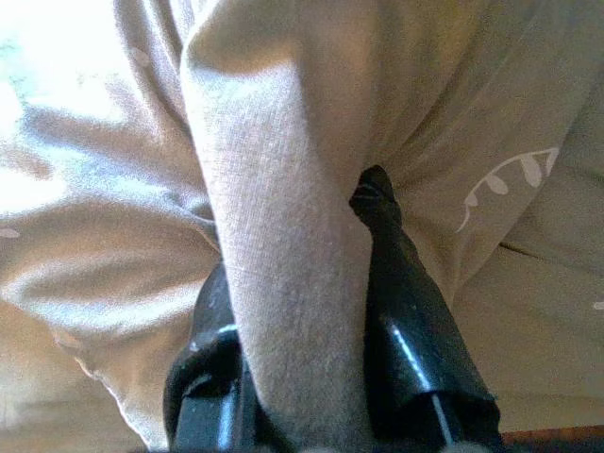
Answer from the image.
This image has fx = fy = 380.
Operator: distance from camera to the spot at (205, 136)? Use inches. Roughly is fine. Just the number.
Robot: 2
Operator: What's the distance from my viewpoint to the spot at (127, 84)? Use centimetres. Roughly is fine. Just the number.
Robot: 8
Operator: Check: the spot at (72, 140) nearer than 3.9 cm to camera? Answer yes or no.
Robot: No.
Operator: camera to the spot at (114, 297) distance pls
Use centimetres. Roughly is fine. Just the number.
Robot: 10
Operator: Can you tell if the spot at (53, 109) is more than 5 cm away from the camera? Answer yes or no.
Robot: Yes.
